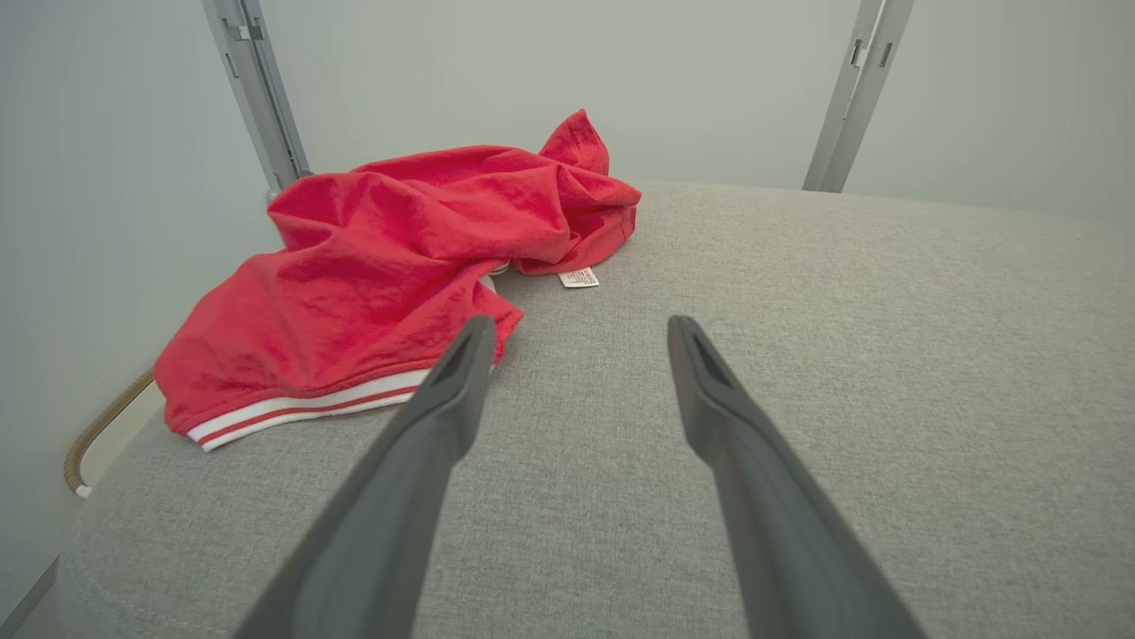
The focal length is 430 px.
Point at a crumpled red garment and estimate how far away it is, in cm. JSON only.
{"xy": [380, 274], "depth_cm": 23.7}
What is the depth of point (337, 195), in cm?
25.8
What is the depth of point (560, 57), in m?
0.709
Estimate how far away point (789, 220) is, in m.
0.404
